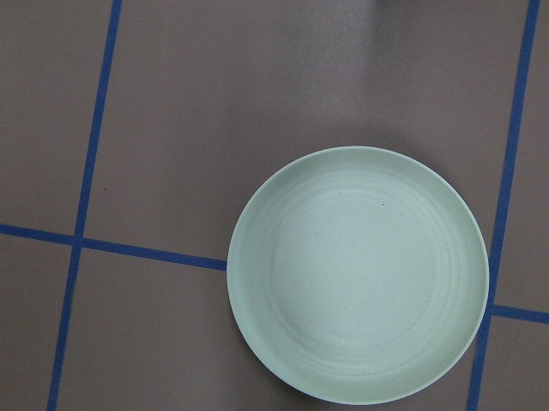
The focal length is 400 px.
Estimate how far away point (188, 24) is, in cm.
40.1
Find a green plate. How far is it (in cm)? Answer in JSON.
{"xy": [357, 265], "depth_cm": 37.7}
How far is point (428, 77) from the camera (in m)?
0.380
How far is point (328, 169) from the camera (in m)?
0.373
